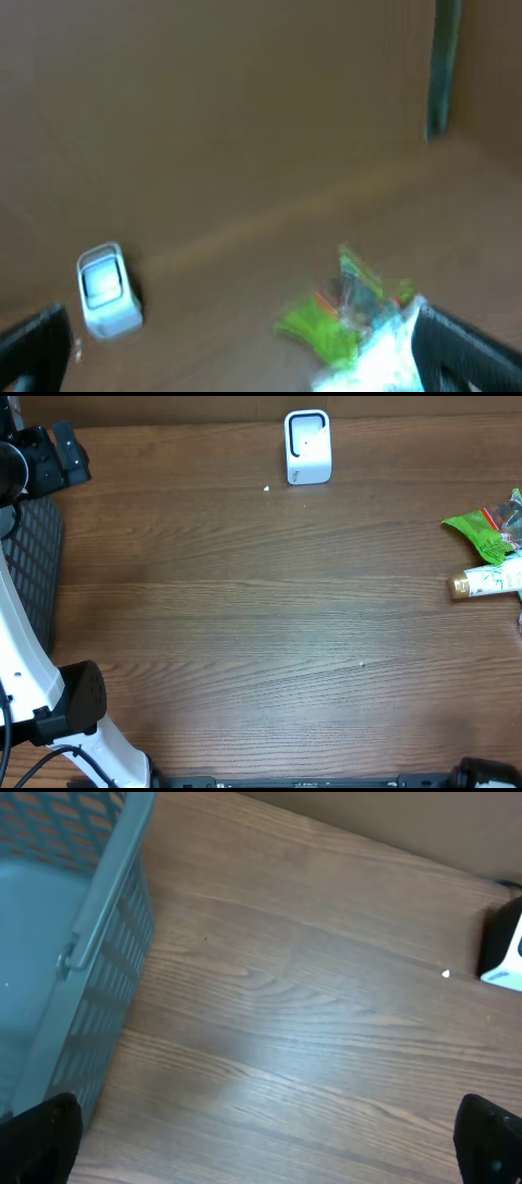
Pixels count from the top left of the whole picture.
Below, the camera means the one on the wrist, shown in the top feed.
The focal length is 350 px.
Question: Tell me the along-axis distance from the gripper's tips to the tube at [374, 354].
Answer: 9.9 in

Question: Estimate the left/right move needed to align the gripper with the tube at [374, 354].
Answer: 6.7 in right

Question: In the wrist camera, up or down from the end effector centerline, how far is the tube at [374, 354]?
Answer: 11.8 in down

